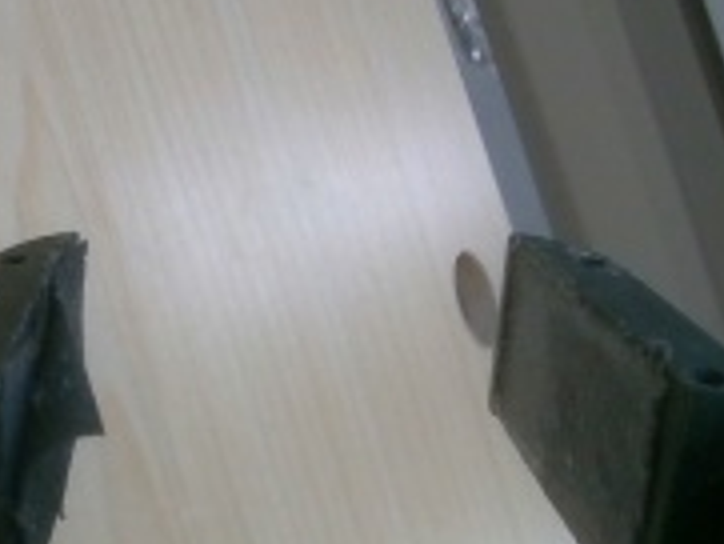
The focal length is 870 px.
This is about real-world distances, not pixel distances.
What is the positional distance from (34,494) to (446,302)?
0.368 metres

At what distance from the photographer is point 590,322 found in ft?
0.289

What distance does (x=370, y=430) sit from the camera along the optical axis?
1.137 feet

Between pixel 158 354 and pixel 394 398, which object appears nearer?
pixel 158 354

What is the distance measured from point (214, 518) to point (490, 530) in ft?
0.659

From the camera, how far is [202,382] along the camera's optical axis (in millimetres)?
264

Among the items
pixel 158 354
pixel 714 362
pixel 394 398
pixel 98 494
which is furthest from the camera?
pixel 394 398

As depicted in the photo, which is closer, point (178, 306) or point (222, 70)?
point (178, 306)

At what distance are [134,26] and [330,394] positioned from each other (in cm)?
15.0

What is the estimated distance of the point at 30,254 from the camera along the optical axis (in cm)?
9.7

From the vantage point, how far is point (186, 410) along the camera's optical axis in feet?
0.833

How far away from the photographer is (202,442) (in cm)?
25.8

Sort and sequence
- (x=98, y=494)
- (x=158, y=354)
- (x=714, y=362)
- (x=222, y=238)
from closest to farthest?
(x=714, y=362)
(x=98, y=494)
(x=158, y=354)
(x=222, y=238)

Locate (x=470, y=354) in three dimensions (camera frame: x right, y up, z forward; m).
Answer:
(0.051, -0.040, 0.450)

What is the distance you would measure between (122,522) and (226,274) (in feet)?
0.306

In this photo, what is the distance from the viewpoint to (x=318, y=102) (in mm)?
373

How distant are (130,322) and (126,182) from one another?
43mm

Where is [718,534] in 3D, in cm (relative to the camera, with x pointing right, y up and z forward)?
(2.9, -2.2, 8.0)

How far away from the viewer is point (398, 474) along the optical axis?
357mm

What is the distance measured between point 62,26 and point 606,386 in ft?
0.689

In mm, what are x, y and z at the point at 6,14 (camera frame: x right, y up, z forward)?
(-98, 71, 224)

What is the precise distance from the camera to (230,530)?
260mm

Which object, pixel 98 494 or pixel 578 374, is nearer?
pixel 578 374
